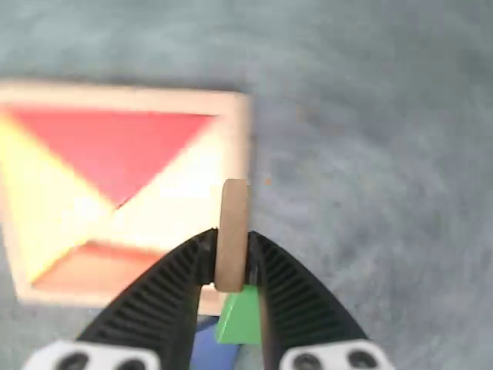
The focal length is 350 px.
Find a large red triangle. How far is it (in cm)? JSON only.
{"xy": [119, 149], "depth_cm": 16.9}
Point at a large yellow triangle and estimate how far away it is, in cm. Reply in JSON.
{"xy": [55, 208], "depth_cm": 18.3}
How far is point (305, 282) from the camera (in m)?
0.100
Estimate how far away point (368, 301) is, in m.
0.207
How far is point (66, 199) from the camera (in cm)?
18.1
